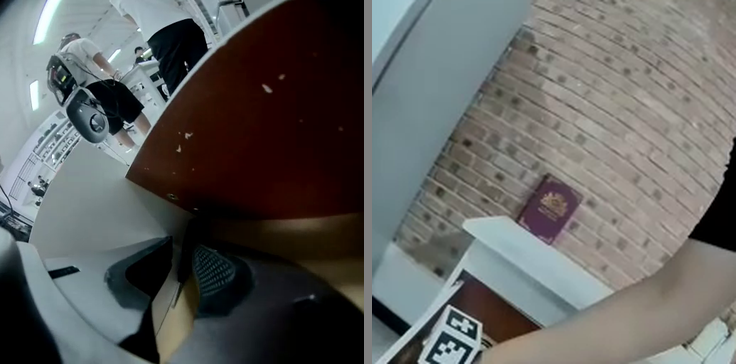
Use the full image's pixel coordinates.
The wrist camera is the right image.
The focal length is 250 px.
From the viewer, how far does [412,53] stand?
49.6 cm

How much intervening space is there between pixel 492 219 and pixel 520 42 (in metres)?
0.803

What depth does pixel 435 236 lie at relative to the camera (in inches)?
36.52

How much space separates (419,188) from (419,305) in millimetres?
514

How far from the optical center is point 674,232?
40.45 inches

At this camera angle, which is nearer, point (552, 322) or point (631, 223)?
point (552, 322)

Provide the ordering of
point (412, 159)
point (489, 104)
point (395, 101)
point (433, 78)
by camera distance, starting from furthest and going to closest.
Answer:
point (489, 104) > point (412, 159) > point (433, 78) > point (395, 101)

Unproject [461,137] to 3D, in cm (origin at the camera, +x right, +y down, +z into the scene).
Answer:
(-35.5, -19.2, 98.1)

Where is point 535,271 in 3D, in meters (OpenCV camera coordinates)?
(-0.024, 0.145, 0.401)

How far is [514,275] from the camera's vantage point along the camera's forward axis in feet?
1.315

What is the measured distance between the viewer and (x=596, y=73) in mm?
1057

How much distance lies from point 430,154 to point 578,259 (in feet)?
2.253

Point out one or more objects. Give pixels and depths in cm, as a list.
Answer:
- red booklet (548, 206): 93.8 cm

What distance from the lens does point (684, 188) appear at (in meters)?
1.047

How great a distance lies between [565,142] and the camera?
3.336 feet

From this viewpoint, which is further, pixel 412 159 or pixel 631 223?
pixel 631 223

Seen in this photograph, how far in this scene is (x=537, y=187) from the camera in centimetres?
98.7

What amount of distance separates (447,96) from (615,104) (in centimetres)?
63.2
